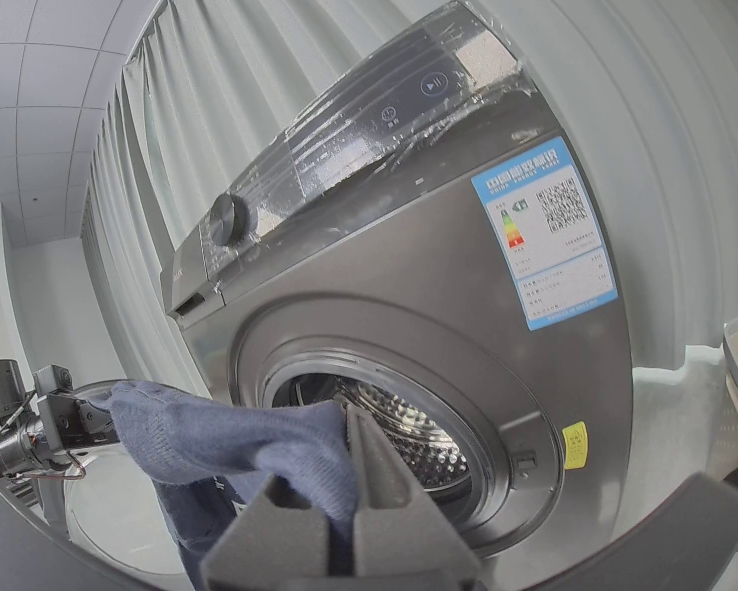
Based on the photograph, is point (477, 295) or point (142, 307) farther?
point (142, 307)

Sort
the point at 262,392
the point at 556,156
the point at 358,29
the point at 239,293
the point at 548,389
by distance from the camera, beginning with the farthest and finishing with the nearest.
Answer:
1. the point at 358,29
2. the point at 262,392
3. the point at 239,293
4. the point at 548,389
5. the point at 556,156

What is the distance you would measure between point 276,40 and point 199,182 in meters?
0.73

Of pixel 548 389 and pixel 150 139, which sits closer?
pixel 548 389

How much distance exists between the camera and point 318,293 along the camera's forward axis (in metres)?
0.24

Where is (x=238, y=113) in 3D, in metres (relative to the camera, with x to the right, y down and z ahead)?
(-0.516, -0.737, 0.819)

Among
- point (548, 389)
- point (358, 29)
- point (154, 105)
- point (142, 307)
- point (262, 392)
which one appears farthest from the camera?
point (142, 307)

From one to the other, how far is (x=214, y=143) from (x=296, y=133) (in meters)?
1.07

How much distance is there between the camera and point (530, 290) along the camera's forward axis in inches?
6.51

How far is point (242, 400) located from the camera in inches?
15.47

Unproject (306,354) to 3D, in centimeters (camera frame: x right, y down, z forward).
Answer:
(-6.9, 6.6, 28.2)

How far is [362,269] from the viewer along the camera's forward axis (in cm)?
21.3

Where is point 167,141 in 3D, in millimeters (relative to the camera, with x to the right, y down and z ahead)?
(-1093, -837, 1019)

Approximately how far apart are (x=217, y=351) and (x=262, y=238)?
238 mm

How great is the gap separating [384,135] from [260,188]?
0.451ft

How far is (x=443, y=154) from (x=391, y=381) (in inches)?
7.64

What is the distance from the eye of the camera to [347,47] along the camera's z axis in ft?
2.08

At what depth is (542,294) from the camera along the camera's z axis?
0.16m

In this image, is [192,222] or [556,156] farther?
[192,222]

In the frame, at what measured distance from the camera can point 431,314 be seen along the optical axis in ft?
0.67

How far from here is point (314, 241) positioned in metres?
0.22

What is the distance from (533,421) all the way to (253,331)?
32.1 centimetres

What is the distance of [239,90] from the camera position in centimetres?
79.3
